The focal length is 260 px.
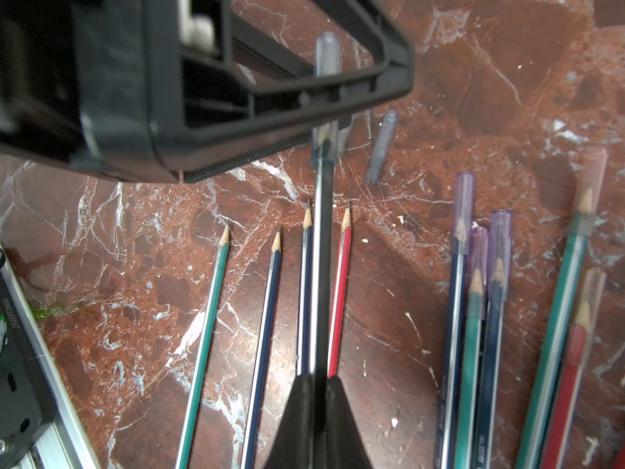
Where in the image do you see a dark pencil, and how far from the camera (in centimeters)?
(322, 284), 8.0 centimeters

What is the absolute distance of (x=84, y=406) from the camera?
0.664 feet

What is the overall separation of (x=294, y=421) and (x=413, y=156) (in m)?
0.15

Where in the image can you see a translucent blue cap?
(325, 53)

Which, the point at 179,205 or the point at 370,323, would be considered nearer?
the point at 370,323

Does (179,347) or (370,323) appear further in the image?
(179,347)

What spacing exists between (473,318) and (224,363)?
0.510 ft

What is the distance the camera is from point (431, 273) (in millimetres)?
155

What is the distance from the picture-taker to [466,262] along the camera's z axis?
0.480 ft

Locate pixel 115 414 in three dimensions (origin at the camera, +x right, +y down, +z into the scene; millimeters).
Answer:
(-144, 123, 194)

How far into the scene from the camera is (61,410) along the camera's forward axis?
206 millimetres

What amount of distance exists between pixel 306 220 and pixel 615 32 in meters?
0.21

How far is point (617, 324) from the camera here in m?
0.13

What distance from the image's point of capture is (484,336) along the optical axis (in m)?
0.14

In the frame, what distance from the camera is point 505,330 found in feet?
0.46

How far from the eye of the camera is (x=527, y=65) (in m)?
0.16

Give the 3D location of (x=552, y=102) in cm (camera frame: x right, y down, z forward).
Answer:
(14.3, -7.3, 15.5)

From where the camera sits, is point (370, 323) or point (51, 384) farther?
point (51, 384)

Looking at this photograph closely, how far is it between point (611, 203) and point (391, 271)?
119 millimetres
